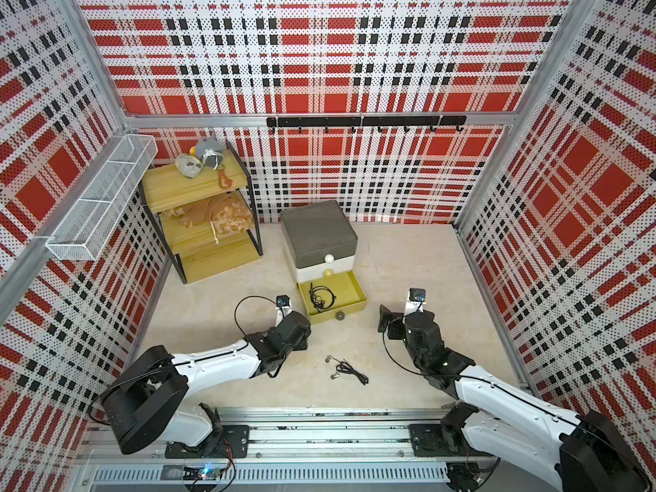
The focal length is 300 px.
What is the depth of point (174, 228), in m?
0.990
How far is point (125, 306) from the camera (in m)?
0.946
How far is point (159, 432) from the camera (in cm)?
46.4
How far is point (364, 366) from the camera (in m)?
0.875
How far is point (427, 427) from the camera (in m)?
0.763
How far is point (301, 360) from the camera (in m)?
0.890
